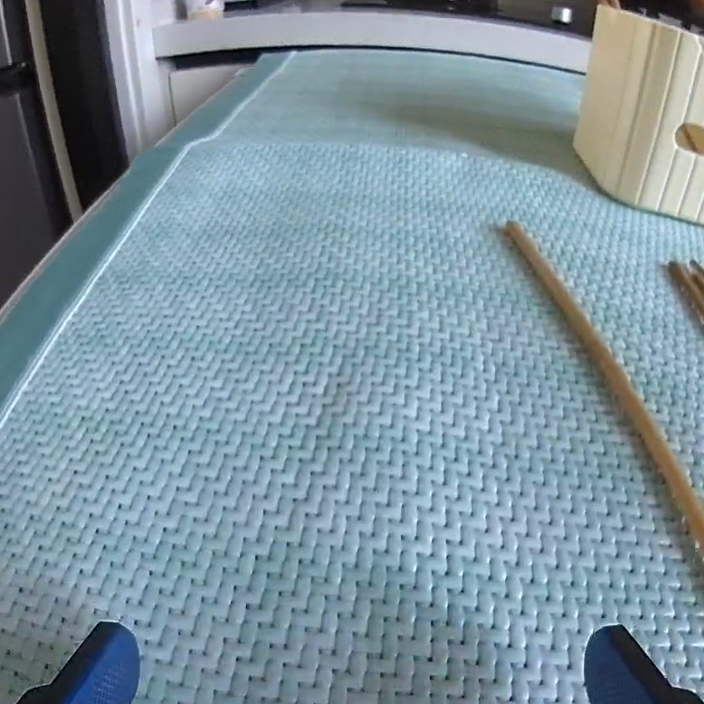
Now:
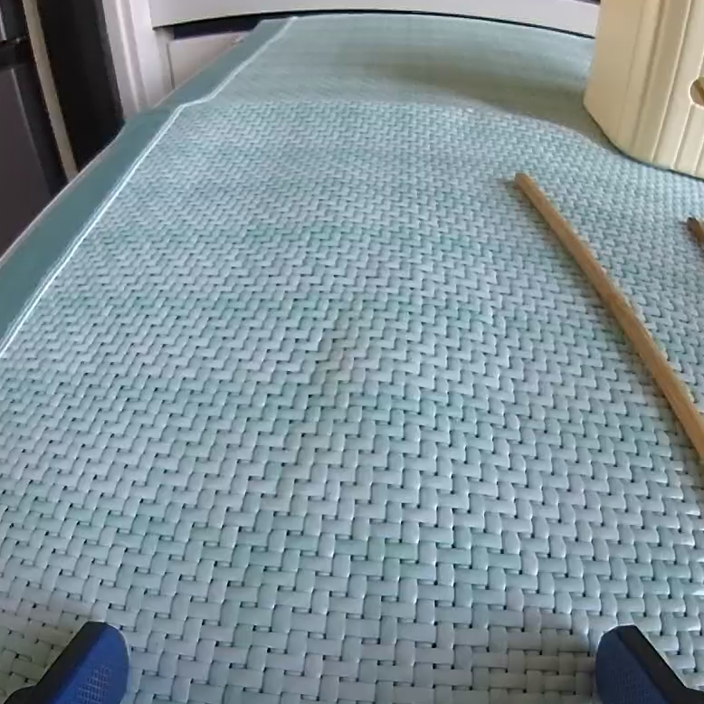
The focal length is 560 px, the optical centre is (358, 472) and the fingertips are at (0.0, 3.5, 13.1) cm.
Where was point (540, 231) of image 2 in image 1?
[528, 278]
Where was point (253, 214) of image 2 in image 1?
[260, 259]
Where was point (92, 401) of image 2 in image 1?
[114, 435]
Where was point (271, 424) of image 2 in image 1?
[283, 463]
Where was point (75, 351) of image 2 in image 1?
[95, 387]
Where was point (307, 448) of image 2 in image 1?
[315, 485]
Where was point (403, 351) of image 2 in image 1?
[401, 396]
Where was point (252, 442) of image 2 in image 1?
[265, 478]
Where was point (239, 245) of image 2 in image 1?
[247, 290]
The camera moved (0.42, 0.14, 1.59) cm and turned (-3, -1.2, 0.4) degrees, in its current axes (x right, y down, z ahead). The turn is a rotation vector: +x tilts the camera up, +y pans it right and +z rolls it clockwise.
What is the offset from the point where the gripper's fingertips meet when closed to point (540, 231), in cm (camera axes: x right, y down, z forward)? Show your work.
Match in image 1: (528, 278)
Lens distortion: too large to triangulate
Estimated depth ≈ 20.9 cm
Right of the camera ≈ 7.6 cm
Down from the camera ≈ -10.0 cm
Offset = (right, down, depth) - fingertips = (7.6, -10.0, 20.9) - (0.0, 3.5, 13.1) = (7.6, -13.5, 7.8) cm
Would the fingertips close on that exact spot? no
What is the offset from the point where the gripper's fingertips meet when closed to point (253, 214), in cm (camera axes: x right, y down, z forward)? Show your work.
Match in image 1: (260, 259)
Lens distortion: too large to triangulate
Estimated depth ≈ 21.6 cm
Right of the camera ≈ -4.4 cm
Down from the camera ≈ -10.9 cm
Offset = (right, down, depth) - fingertips = (-4.4, -10.9, 21.6) - (0.0, 3.5, 13.1) = (-4.4, -14.4, 8.5) cm
Would the fingertips close on that exact spot? no
